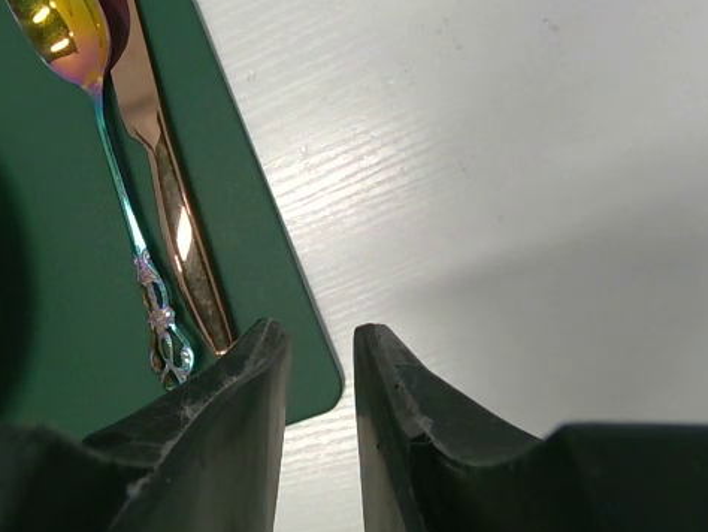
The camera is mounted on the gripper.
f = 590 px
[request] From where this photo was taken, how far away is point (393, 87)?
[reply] Point (393, 87) lies at roughly 0.229 m from the camera.
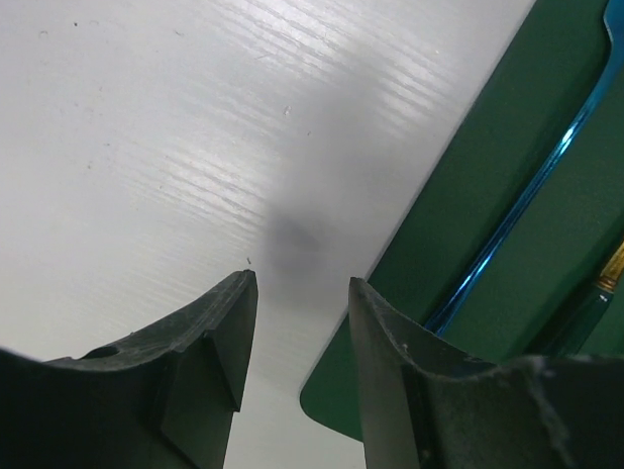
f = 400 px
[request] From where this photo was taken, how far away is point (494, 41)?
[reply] Point (494, 41) lies at roughly 0.136 m from the camera.
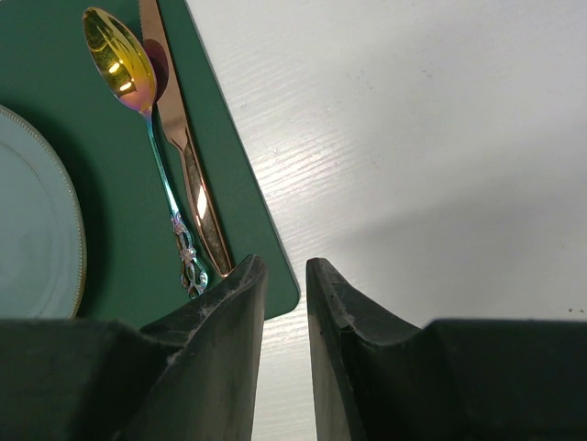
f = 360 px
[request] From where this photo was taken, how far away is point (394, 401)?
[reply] Point (394, 401) lies at roughly 0.040 m from the camera.
